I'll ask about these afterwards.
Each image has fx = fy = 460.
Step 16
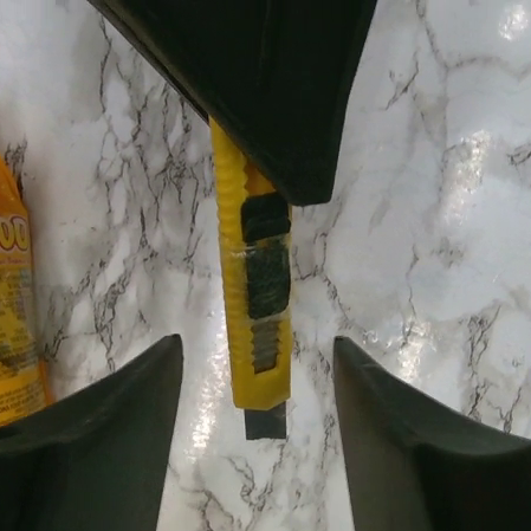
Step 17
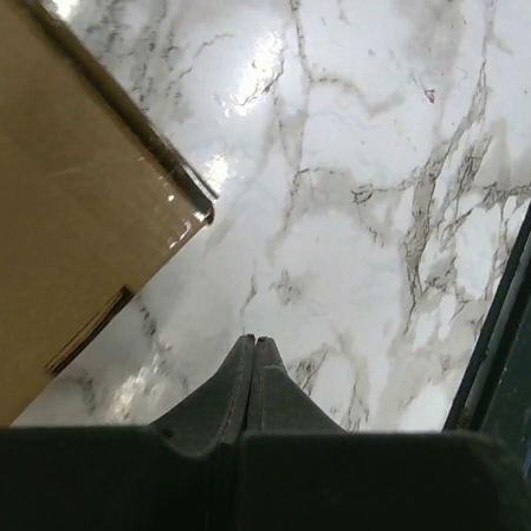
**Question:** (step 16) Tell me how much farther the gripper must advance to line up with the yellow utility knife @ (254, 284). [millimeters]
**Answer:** 9

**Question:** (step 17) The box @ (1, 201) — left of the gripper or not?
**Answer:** Yep

